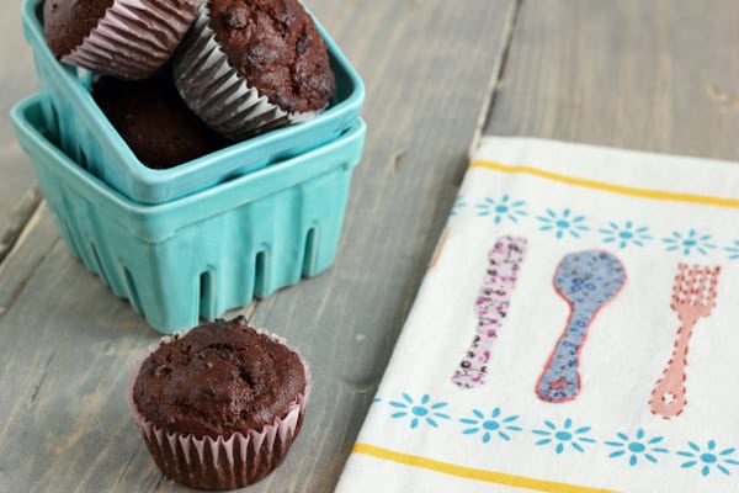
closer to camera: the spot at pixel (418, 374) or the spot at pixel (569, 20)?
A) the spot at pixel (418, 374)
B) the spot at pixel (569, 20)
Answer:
A
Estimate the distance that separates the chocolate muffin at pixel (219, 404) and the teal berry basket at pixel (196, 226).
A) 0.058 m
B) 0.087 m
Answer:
B
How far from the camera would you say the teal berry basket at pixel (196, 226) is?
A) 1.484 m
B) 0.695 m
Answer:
B
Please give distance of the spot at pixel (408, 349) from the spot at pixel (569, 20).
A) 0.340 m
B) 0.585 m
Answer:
A
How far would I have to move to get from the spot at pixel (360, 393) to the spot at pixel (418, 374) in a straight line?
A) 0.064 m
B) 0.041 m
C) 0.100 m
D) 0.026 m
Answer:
D
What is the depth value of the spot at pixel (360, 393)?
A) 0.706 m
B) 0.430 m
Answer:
A
